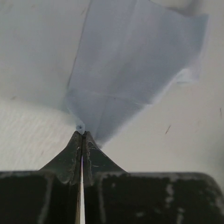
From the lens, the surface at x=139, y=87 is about 17.6 cm away.
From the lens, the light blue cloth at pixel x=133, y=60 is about 16.4 cm away.
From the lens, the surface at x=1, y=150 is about 15.0 cm away.
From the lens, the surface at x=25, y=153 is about 16.1 cm away.
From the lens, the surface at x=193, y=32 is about 17.3 cm away.
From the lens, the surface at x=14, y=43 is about 12.1 cm away.
